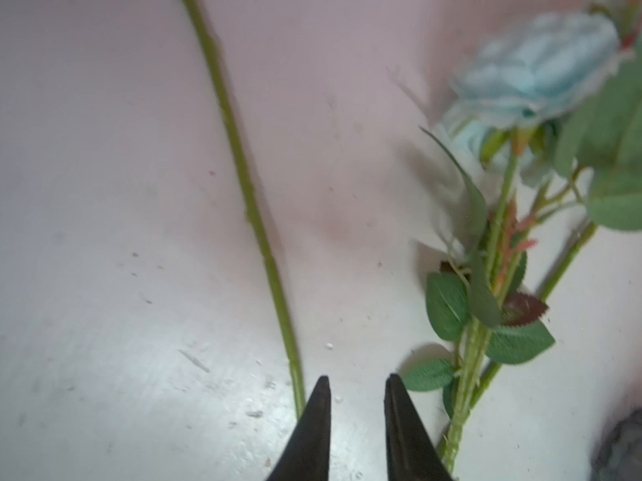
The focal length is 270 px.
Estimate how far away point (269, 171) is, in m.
0.129
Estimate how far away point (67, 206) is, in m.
0.112
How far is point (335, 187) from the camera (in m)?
0.137
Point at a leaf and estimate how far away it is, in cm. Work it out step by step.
Pixel: (446, 289)
Edge pixels: (443, 272), (450, 340)
Apparent span = sqrt((450 - 443)**2 + (340 - 272)**2) = 68 px
True span ~ 3.5 cm
Depth = focal length * true span / apparent span = 270 * 3.5 / 68 = 13.9 cm
